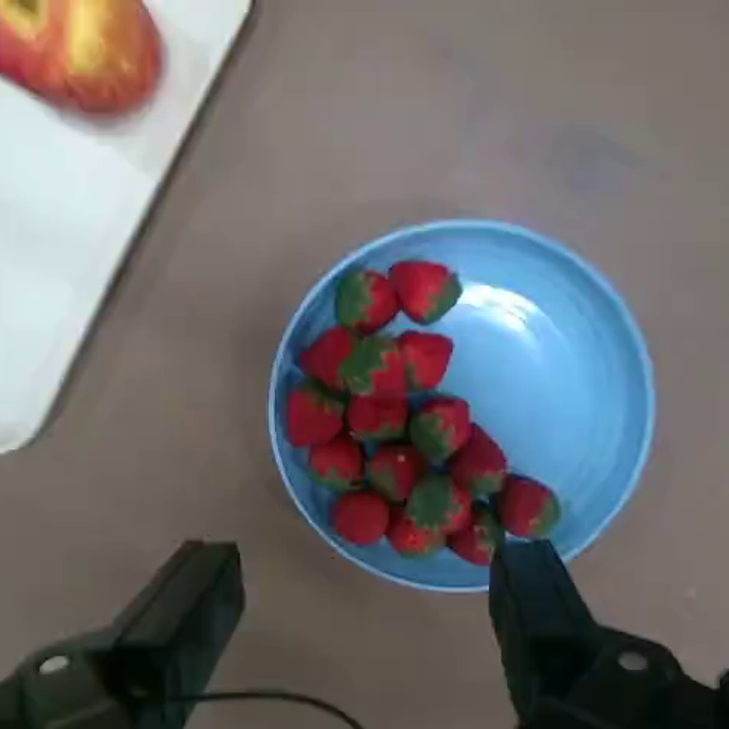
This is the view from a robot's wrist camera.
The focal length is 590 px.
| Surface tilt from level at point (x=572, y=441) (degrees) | 10 |
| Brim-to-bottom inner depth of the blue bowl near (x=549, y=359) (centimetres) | 2.5 |
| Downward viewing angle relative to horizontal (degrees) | 78 |
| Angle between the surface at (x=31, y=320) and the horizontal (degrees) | 0 |
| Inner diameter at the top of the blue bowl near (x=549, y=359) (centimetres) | 19.0 |
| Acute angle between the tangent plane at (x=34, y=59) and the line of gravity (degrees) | 73 |
